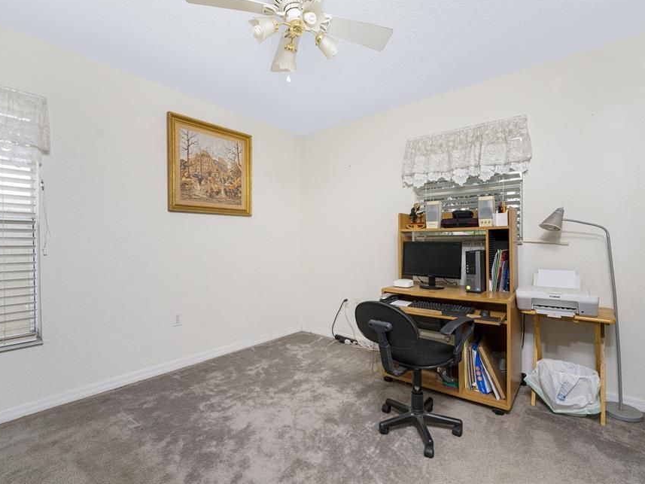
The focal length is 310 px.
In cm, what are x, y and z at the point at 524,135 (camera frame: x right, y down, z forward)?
(168, -89, 248)

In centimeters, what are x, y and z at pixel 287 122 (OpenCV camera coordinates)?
(-42, -146, 379)

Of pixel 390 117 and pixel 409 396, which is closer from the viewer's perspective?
pixel 409 396

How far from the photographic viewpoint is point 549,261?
7.81ft

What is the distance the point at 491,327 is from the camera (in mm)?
2534

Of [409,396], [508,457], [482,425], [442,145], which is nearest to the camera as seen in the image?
[508,457]

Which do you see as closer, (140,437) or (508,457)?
(508,457)

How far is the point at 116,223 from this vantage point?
2692 millimetres

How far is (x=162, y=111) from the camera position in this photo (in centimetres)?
295

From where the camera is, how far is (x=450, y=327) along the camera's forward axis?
1.77 m

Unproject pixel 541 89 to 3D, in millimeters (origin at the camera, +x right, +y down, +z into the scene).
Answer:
(1786, -1244, 2419)

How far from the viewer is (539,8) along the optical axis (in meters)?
1.84

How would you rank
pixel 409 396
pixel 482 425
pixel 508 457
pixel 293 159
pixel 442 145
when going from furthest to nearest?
pixel 293 159 > pixel 442 145 > pixel 409 396 > pixel 482 425 > pixel 508 457

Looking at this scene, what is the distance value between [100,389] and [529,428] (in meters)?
3.13

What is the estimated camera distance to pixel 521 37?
82.7 inches

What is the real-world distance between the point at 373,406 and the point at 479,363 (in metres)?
0.83

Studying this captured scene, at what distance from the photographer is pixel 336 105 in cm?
329

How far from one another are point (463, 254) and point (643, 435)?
1.52 metres

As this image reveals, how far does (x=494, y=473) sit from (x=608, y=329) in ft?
4.83

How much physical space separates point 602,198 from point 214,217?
3412mm

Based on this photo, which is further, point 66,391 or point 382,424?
point 66,391

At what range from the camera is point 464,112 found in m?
2.83

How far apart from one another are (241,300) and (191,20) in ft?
8.49
